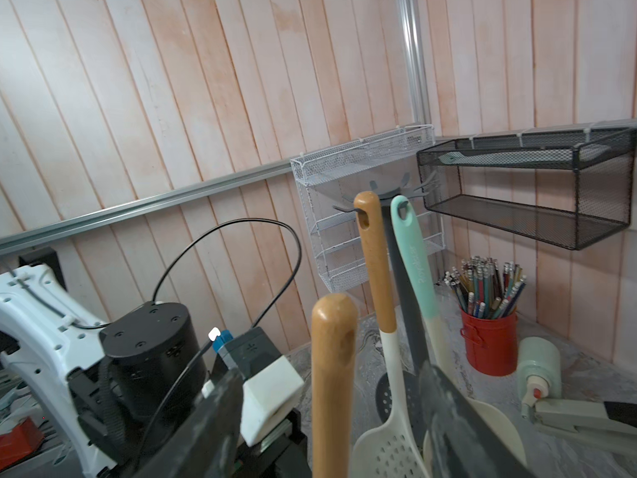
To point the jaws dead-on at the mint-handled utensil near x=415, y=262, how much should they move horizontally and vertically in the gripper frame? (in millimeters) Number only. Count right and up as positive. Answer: (65, -45)
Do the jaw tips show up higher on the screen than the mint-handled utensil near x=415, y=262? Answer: no
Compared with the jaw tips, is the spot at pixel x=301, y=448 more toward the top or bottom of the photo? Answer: bottom
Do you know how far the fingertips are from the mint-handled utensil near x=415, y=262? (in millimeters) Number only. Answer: 157
